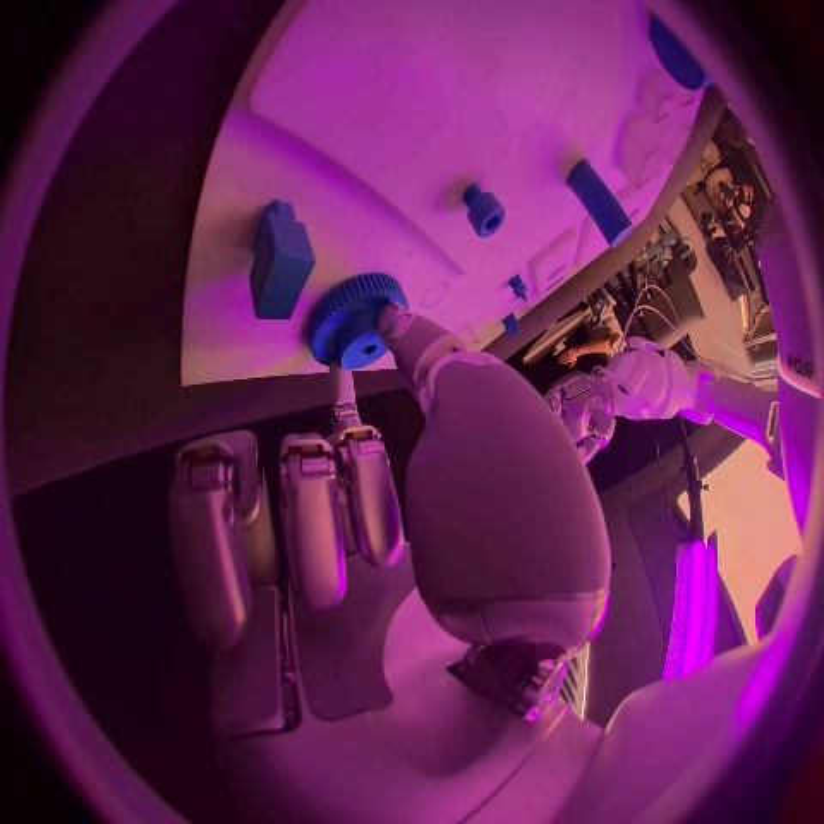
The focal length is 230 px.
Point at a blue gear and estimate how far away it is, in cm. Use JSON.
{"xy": [342, 327], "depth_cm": 12.0}
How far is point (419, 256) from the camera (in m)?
0.117
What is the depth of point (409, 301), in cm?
15.2
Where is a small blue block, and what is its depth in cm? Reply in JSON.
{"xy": [284, 258], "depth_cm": 5.1}
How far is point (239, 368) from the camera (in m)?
0.114
